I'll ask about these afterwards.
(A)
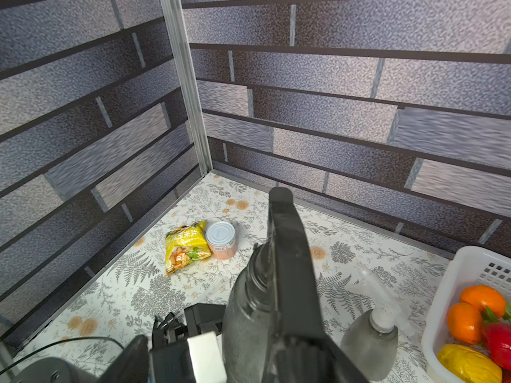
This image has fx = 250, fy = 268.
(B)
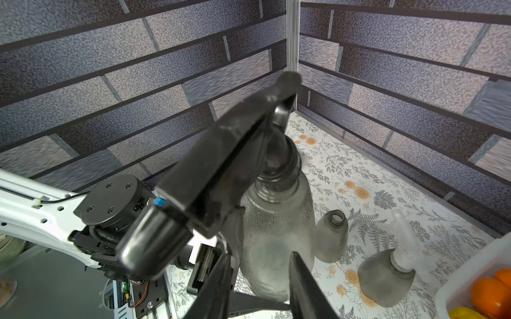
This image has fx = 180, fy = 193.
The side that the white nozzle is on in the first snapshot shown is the right.
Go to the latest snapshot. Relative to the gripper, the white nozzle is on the right.
